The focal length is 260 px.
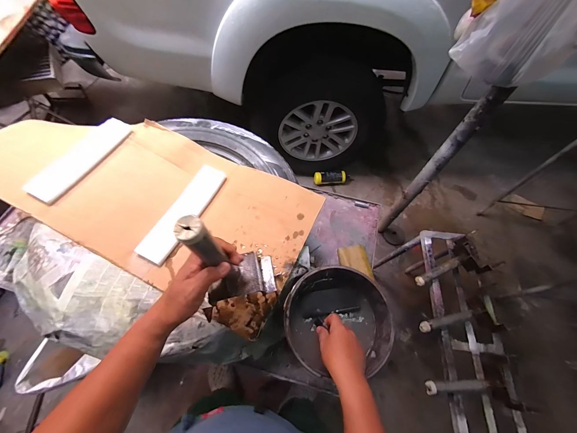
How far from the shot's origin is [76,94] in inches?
80.01

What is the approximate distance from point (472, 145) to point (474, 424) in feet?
5.813

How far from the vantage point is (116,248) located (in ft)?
2.069

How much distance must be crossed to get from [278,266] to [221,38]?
967mm

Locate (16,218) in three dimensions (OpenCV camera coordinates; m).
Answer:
(-0.906, 0.008, 0.857)

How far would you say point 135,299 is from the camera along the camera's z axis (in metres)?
0.555

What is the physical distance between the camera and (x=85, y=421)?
30.0cm

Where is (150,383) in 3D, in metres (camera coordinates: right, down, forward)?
(-0.635, 0.771, 1.187)

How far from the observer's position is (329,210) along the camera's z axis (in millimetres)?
943

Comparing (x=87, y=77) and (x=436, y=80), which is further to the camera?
(x=87, y=77)

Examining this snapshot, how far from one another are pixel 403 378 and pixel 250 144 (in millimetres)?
1400

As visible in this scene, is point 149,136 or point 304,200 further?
point 149,136

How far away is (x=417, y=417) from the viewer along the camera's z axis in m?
1.242

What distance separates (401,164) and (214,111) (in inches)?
54.44

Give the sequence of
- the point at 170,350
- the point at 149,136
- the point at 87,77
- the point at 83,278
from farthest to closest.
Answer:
the point at 87,77
the point at 149,136
the point at 83,278
the point at 170,350

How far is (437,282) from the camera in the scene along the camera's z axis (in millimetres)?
934

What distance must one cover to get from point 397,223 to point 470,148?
85.6cm

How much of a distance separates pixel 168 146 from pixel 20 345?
4.706 ft

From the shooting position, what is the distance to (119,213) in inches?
26.39

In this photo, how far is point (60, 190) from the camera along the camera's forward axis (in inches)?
25.33

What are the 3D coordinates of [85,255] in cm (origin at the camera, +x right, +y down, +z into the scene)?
(-47.1, 9.2, 59.8)

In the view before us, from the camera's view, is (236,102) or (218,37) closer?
(218,37)

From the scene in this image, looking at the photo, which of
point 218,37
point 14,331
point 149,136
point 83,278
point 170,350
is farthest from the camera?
point 14,331
